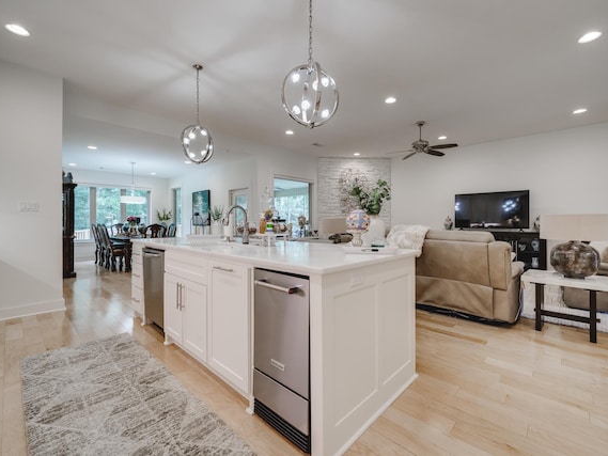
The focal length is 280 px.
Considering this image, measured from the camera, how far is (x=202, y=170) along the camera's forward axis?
797cm

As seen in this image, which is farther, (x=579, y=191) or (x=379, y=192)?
(x=579, y=191)

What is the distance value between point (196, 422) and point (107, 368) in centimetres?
100

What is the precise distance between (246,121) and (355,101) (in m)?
1.88

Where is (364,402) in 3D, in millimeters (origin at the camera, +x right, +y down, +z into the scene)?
(320, 909, 1458)

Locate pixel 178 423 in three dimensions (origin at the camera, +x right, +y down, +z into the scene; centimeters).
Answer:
(-67, 105, 152)

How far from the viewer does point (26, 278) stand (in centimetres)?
324

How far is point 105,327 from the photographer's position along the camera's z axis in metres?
2.88

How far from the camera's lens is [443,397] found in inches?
67.3

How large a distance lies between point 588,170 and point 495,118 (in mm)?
2148

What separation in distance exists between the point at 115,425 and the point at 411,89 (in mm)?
4277

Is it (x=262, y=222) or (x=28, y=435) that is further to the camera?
(x=262, y=222)

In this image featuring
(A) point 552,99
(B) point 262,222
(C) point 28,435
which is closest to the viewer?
(C) point 28,435

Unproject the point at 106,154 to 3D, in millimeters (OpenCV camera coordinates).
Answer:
(-4365, -1631, 6314)

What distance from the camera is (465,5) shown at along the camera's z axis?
2.20 m

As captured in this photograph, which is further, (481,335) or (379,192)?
(481,335)

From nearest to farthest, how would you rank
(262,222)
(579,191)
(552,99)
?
(262,222) → (552,99) → (579,191)

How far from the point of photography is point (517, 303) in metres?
2.98

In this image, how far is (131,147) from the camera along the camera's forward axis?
5704 mm

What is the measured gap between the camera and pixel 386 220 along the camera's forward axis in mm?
7468

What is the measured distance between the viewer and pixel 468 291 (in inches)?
116

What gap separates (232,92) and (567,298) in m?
4.87

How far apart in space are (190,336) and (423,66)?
354 cm
